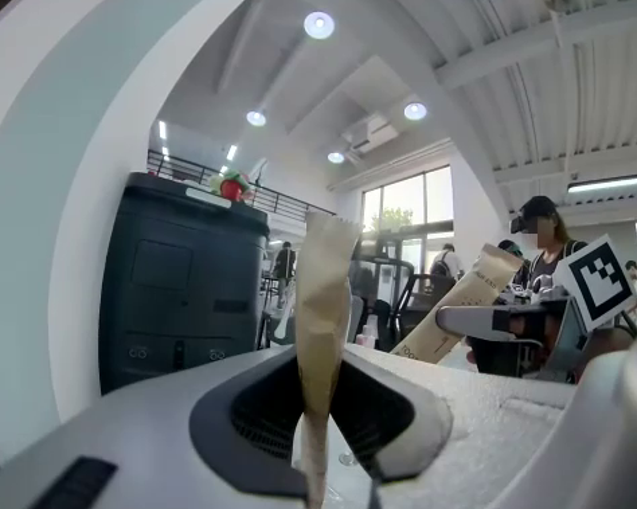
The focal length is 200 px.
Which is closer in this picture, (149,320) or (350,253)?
(350,253)

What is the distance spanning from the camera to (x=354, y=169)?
6315 mm

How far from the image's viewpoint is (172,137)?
4297mm

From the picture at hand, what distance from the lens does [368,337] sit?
0.660m

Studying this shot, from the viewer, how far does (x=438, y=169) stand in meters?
4.833

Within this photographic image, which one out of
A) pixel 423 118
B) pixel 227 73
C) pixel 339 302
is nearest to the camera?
pixel 339 302

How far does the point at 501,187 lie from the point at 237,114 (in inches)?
245.80

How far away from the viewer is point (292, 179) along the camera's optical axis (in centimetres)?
630.2

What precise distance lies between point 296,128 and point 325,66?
202.2 centimetres

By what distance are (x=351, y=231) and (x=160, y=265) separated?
58.6cm

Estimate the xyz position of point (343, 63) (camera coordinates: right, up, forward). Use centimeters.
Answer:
(57.5, 425.9, 343.6)

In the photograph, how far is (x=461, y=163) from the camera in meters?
4.173

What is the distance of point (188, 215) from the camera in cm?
51.5

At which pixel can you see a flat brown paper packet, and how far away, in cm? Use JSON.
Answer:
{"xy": [324, 325], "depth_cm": 8.1}

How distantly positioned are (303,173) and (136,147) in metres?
6.524

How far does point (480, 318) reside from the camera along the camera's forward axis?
15.8cm

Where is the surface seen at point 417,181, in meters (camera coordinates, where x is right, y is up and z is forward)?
(2.879, 2.080, 5.332)

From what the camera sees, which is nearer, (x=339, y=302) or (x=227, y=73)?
(x=339, y=302)
